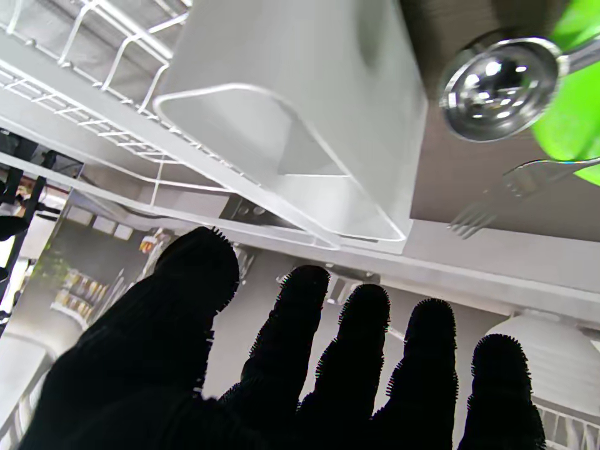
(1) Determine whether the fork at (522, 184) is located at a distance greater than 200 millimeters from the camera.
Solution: yes
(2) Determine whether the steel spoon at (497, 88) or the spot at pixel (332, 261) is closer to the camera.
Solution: The steel spoon at (497, 88), by the look of it.
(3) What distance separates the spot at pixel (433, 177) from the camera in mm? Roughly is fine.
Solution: The camera is 334 millimeters from the spot at pixel (433, 177).
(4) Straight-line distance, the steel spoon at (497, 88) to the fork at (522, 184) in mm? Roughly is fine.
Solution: Around 229 millimeters, point to point.
